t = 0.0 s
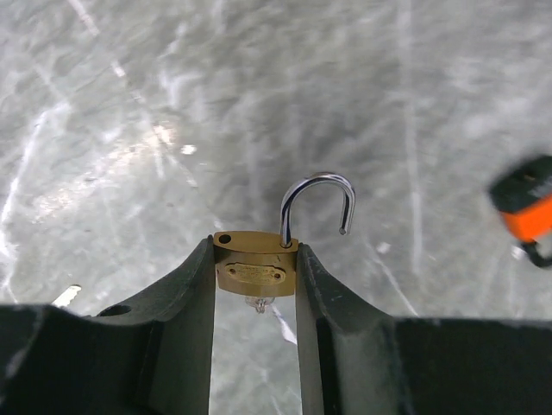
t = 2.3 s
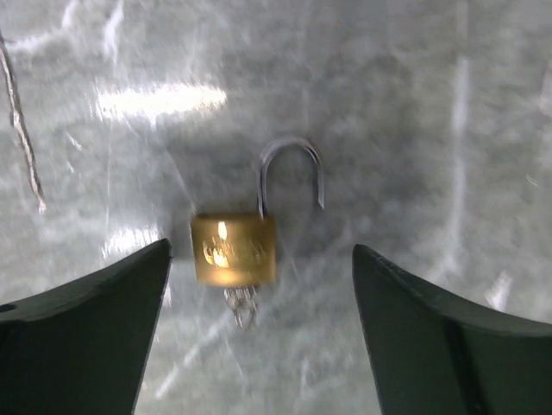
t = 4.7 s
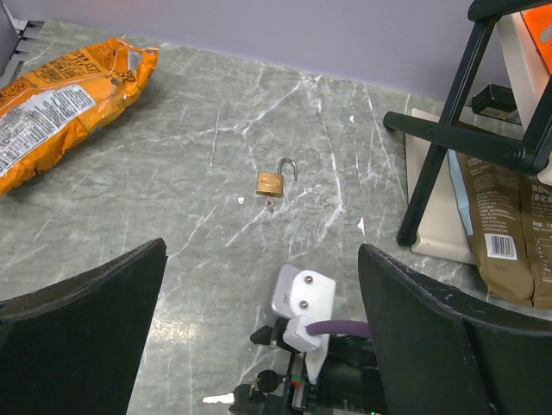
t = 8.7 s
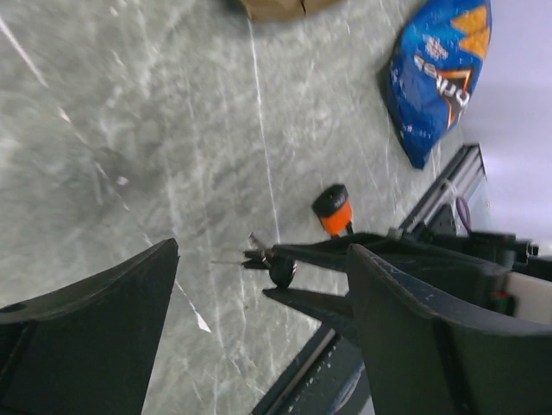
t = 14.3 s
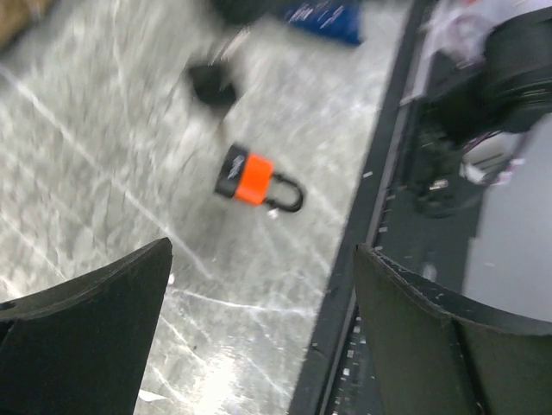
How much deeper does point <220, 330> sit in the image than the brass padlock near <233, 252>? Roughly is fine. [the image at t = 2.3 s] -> 3 centimeters.
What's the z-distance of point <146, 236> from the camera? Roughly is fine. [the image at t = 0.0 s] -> 21 centimeters.
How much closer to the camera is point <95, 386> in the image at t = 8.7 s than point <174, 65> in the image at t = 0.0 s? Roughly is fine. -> 10 centimeters.
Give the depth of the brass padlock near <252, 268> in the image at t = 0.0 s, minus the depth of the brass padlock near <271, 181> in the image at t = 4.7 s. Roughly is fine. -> -33 centimeters.
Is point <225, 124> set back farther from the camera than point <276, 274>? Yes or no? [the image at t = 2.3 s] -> No.
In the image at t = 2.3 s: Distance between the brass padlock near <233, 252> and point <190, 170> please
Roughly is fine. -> 4 centimeters.
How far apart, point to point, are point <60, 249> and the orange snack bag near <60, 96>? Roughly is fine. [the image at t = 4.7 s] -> 18 centimeters.
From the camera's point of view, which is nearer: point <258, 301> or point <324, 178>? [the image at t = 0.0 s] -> Point <324, 178>.
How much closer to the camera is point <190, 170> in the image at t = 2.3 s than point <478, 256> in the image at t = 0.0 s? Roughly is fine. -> 10 centimeters.
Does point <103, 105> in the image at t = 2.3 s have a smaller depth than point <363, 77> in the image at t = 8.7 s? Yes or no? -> Yes.
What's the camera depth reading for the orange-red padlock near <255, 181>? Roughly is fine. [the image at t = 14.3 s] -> 29 centimeters.
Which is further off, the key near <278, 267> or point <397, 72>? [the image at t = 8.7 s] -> Point <397, 72>.
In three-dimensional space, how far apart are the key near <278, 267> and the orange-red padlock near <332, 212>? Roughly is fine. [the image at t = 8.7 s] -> 17 centimeters.
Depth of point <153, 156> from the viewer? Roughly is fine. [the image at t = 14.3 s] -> 29 centimeters.
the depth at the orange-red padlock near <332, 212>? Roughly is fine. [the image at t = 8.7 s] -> 37 centimeters.
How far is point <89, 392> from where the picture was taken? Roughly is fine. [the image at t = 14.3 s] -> 9 centimeters.
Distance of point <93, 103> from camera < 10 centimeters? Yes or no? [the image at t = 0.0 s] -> No.
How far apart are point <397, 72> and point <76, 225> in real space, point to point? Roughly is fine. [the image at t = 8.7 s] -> 40 centimeters.
